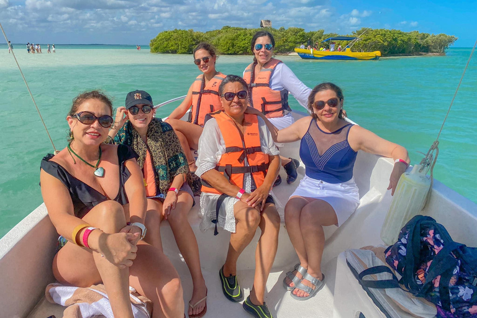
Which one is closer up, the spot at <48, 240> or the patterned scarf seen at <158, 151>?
Looks like the spot at <48, 240>.
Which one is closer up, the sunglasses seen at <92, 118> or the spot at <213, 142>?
Looks like the sunglasses seen at <92, 118>.
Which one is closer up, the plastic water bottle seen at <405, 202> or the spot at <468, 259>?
Looks like the spot at <468, 259>.
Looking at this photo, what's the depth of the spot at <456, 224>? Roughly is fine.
Close to 155 cm.
